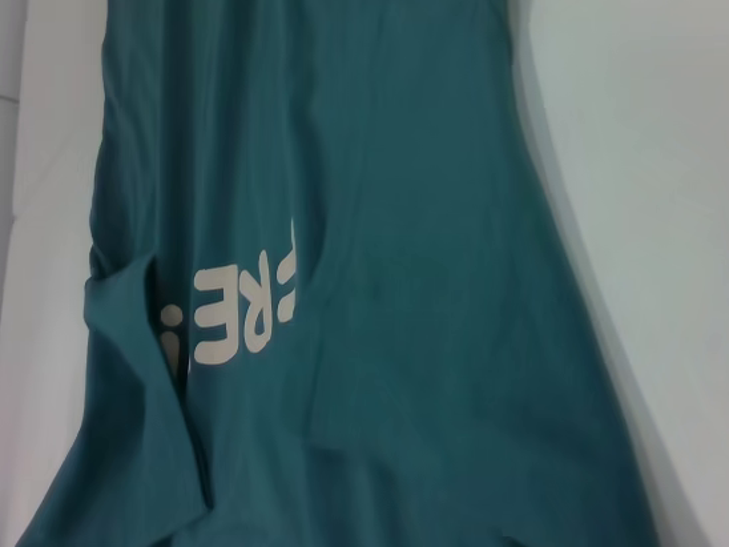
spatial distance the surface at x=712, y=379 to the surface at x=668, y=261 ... 0.035 m
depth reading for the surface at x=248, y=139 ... 0.453 m
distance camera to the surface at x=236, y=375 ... 0.423 m
